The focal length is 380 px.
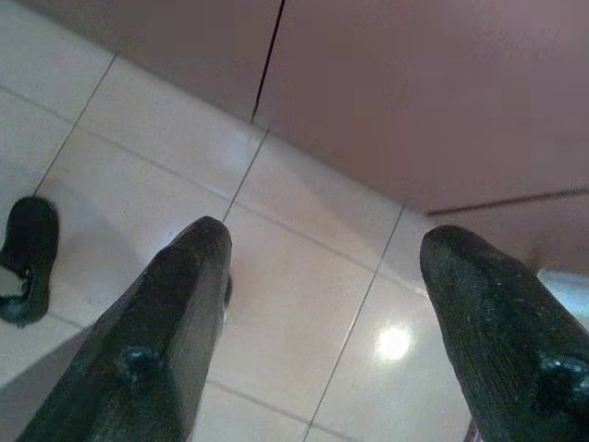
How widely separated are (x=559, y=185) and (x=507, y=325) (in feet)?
1.391

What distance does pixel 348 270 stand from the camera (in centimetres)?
70.5

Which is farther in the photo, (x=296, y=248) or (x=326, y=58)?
(x=296, y=248)

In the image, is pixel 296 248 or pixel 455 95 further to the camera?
pixel 296 248

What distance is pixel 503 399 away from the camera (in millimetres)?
64

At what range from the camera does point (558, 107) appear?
0.964ft

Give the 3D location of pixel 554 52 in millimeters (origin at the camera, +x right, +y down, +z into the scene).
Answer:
(177, -115, 250)

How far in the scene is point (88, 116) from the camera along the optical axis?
63.0 cm

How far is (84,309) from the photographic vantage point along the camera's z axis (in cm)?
61.1

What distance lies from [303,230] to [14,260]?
471mm

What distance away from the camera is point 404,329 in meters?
0.708

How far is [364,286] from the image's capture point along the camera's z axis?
2.316ft

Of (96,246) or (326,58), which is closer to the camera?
(326,58)

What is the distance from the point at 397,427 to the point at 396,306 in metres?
0.223

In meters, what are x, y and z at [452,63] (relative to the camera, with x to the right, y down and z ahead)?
(0.129, -0.129, 0.300)

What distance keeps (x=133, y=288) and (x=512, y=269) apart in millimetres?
71

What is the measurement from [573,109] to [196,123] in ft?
1.806

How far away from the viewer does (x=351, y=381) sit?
68.4 centimetres

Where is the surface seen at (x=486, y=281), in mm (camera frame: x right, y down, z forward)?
(36, 11, 69)

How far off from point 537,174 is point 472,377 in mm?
403

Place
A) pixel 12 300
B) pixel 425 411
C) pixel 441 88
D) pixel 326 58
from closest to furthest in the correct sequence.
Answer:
pixel 441 88 → pixel 326 58 → pixel 12 300 → pixel 425 411

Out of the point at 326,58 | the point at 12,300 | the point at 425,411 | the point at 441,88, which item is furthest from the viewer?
the point at 425,411

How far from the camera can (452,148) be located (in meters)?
0.422
